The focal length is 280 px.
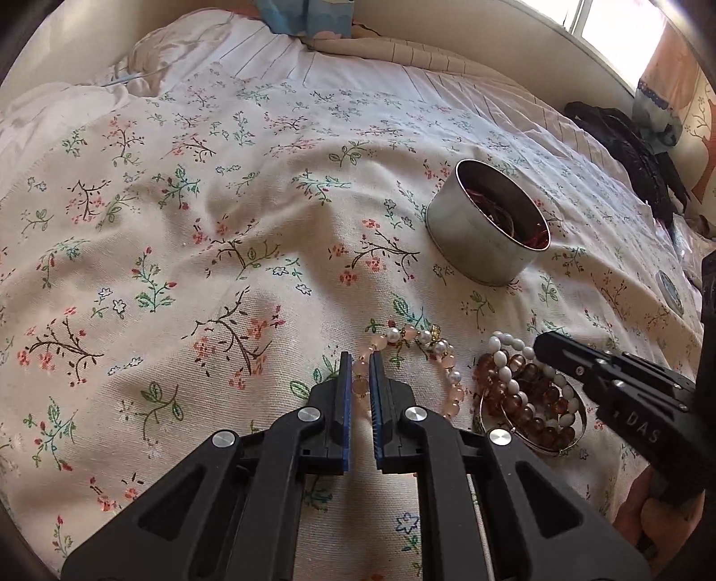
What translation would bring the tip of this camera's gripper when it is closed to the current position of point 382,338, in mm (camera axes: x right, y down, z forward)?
(14, -10, 12)

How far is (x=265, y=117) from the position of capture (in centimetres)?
28.2

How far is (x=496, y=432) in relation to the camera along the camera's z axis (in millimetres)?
65

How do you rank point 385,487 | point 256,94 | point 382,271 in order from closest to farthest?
point 385,487
point 382,271
point 256,94

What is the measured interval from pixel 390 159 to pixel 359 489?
247 millimetres

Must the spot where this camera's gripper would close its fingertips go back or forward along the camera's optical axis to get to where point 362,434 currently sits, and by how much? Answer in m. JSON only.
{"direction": "back", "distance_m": 0.027}

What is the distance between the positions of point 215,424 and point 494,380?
0.486ft

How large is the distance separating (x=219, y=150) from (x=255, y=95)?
0.138m

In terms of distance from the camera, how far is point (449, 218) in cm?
18.6

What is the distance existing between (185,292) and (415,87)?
0.602m

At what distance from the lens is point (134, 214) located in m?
0.147

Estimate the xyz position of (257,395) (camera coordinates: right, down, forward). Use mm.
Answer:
(-41, 44, 105)

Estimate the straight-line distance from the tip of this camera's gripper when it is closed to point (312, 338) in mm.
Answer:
24

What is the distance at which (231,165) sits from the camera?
225 mm

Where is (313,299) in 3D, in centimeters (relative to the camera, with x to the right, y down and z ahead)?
(-2.4, 0.4, 15.3)

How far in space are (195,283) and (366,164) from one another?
0.170 m

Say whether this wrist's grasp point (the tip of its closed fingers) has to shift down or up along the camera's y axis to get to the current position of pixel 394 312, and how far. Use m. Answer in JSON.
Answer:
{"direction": "up", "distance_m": 0.024}

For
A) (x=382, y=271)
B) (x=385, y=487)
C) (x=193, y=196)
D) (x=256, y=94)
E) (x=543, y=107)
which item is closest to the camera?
(x=385, y=487)

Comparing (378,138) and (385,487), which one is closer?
(385,487)

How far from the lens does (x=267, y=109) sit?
0.943 ft

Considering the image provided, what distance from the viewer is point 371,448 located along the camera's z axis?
0.099 metres

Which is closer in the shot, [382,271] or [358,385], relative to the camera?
[358,385]

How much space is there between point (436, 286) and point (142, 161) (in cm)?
30.0

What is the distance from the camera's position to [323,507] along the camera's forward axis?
75 millimetres

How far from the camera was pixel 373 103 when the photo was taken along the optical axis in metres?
0.347

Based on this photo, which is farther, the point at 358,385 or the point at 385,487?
the point at 358,385

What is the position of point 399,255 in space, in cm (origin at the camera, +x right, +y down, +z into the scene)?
(2.8, -2.3, 17.2)
